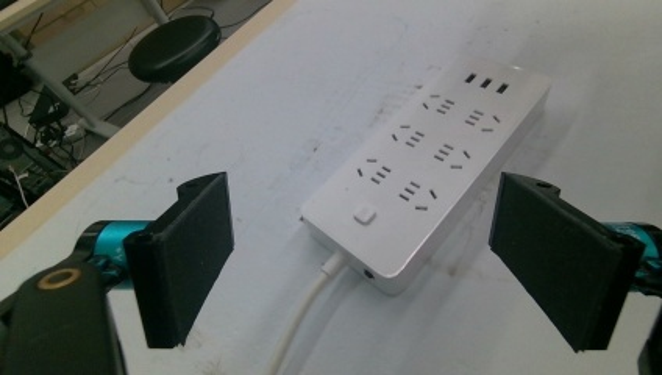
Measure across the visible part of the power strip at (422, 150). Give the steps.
True span ≈ 8.7 cm
Endpoints: (389, 123), (475, 193)
Apparent span = √((475 − 389)² + (193 − 123)²) = 111 px
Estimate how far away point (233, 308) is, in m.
0.245
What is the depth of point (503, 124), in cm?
25.3
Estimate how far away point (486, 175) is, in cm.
24.4
